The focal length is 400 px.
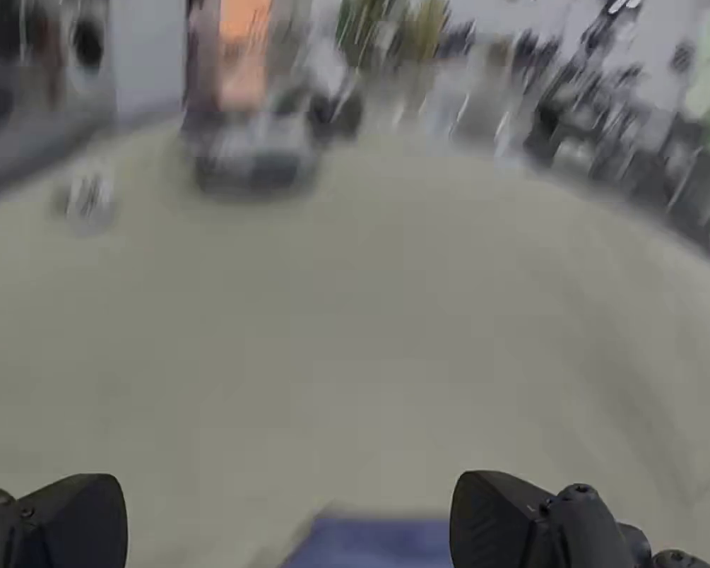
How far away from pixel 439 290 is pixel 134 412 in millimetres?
379

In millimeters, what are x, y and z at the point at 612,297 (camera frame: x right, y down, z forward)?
(429, 20, 583)

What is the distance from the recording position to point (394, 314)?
460 millimetres

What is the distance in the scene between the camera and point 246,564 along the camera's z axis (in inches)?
8.83

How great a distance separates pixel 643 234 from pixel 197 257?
101.3 centimetres

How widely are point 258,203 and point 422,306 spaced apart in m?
0.321

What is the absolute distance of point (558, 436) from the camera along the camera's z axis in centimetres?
35.4

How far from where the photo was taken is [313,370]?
376mm

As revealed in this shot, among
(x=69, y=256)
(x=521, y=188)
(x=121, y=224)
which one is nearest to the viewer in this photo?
(x=69, y=256)

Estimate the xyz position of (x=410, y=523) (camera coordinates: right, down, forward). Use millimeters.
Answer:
(48, 179, 268)

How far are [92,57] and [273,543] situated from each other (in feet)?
8.427

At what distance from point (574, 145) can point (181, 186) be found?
151.42 inches

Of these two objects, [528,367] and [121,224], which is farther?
[121,224]

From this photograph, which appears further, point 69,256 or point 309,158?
point 309,158

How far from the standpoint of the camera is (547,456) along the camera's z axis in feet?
1.102

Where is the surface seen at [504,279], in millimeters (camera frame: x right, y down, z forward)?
(217, -7, 562)

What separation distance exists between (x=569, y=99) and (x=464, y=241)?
382.6 centimetres

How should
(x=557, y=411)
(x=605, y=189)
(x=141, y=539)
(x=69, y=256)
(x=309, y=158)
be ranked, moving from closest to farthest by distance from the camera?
(x=141, y=539) → (x=557, y=411) → (x=69, y=256) → (x=309, y=158) → (x=605, y=189)

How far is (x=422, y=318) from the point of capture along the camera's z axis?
0.462 meters

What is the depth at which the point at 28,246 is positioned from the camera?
0.451 metres

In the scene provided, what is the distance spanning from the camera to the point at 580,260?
0.663 meters

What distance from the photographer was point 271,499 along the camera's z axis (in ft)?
0.879
